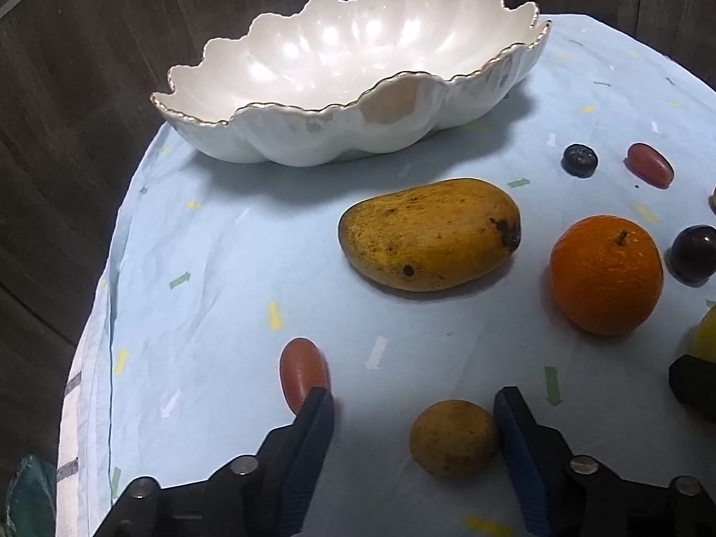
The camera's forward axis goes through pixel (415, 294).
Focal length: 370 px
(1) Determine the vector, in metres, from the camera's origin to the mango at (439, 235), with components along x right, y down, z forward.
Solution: (0.009, -0.024, 0.131)
